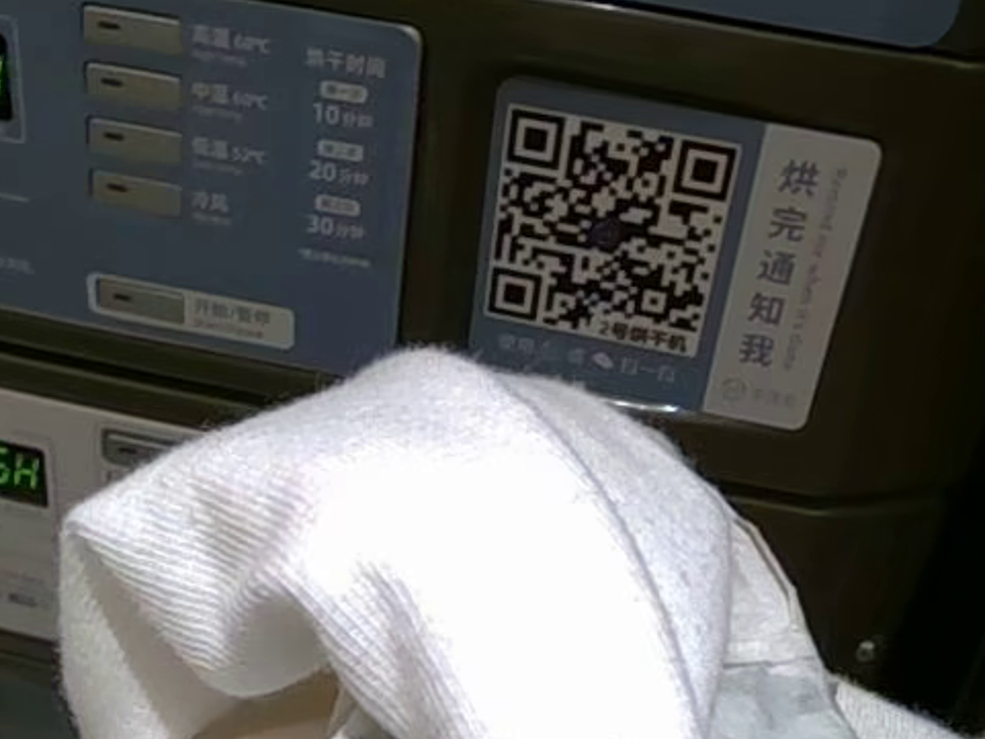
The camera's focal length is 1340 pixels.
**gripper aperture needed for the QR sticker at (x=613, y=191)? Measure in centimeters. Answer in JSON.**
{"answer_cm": 6.1}

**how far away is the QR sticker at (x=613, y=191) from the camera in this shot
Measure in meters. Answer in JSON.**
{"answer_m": 0.351}

